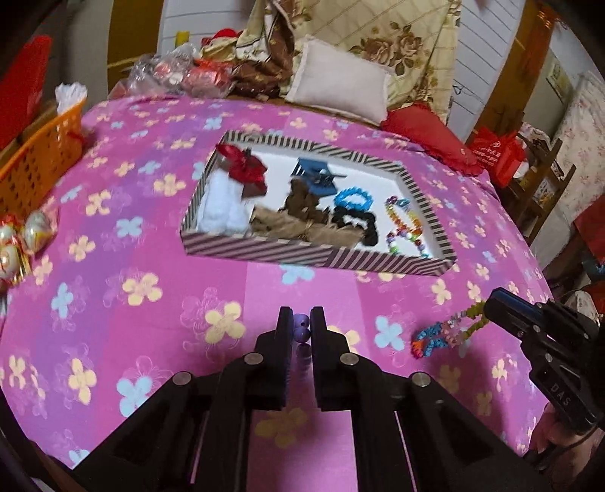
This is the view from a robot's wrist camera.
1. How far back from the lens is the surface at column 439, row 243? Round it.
Estimated at 29 cm.
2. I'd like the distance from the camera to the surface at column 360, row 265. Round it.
25 cm.
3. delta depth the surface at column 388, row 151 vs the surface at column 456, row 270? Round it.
Just about 21 cm.
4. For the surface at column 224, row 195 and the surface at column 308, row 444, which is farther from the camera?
The surface at column 224, row 195 is further.
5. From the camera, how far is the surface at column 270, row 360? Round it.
8 cm, roughly.
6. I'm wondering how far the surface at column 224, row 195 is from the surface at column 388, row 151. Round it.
Looks like 46 cm.
